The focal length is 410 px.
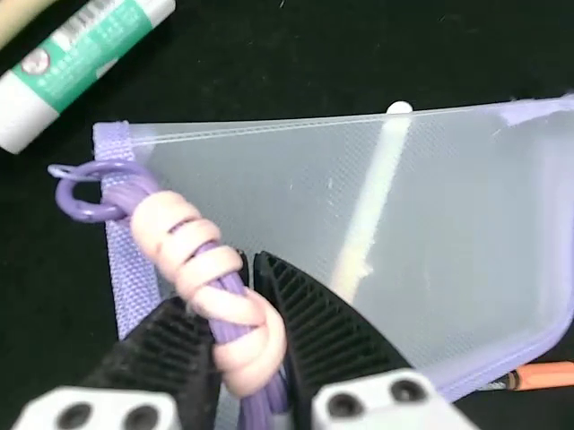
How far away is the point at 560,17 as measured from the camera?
0.719 ft

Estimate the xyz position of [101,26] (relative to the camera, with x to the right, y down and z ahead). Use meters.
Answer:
(-0.063, -0.065, 0.142)

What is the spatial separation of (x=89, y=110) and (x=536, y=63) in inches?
8.70

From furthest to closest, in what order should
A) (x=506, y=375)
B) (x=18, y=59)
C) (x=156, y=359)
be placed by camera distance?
1. (x=506, y=375)
2. (x=18, y=59)
3. (x=156, y=359)

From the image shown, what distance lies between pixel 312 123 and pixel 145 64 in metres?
0.074

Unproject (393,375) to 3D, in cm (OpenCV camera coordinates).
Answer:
(2.2, 3.2, 8.0)

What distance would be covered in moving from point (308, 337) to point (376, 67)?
14.2 centimetres

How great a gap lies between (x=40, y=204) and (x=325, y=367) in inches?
5.01

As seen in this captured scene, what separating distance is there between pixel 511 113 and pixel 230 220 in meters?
0.159

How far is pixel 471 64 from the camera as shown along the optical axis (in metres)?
0.204

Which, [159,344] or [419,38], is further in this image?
[419,38]

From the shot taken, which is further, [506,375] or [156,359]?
[506,375]

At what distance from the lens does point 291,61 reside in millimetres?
180

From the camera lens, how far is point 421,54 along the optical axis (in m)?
0.197

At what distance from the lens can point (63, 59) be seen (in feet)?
0.456

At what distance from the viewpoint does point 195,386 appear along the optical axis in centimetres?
8.1

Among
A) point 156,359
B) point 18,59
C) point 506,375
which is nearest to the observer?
point 156,359

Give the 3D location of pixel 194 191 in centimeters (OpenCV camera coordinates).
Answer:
(-3.5, -0.8, 16.1)

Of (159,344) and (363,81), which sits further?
(363,81)

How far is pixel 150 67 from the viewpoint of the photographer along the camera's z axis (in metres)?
0.165

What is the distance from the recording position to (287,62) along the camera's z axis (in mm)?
180

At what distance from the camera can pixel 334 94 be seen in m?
0.185
